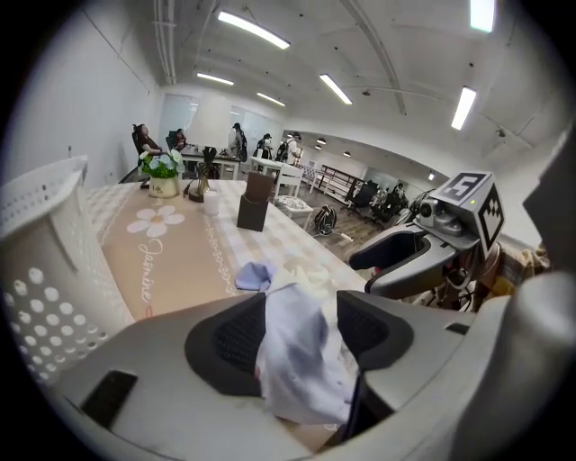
Relative to the camera, is pixel 343,202 nearer than pixel 297,182?
A. No
B. Yes
-> A
Pixel 202,123 — depth?
A. 0.088 m
B. 0.633 m
C. 0.170 m
D. 0.328 m
-> D
What distance is there between pixel 355,300 and pixel 202,123?
A. 0.326 m
B. 0.185 m
C. 0.576 m
-> C
How much extra distance from the camera does pixel 222,260 have compared with pixel 355,300?
A. 0.113 m
B. 0.207 m
-> B
